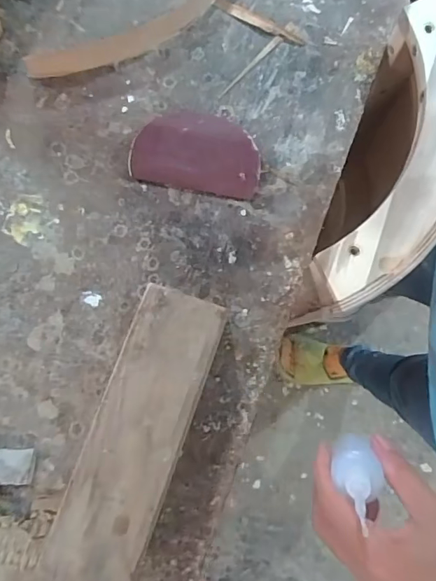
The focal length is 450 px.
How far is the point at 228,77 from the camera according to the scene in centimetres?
42.7

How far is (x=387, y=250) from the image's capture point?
352mm

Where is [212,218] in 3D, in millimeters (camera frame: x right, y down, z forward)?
(-5, -69, 414)

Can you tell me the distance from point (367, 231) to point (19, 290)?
308 mm

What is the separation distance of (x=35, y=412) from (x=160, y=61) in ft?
1.14

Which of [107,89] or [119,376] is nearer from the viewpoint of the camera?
[119,376]

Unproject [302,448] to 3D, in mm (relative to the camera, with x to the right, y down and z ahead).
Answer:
(219, 397, 1197)

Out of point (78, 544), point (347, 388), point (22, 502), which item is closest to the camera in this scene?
point (78, 544)

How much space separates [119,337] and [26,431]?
108 mm

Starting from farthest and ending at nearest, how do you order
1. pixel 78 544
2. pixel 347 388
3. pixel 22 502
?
pixel 347 388 → pixel 22 502 → pixel 78 544

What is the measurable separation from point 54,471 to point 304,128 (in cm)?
37.6

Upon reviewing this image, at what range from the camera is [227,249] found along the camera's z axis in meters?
0.41

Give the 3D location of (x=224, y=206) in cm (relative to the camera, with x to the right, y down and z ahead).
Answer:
(0.6, -8.0, 41.4)

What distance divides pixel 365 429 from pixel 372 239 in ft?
3.14

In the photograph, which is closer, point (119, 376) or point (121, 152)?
point (119, 376)

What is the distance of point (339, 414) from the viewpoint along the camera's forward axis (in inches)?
46.87

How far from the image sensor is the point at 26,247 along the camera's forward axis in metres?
0.42

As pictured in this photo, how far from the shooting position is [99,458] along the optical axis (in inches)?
13.18

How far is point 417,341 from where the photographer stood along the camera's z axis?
1.24 metres

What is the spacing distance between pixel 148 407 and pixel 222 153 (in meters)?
0.23

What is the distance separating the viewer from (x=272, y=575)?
1.17 m

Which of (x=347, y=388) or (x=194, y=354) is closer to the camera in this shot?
(x=194, y=354)

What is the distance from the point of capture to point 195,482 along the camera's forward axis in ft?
1.29
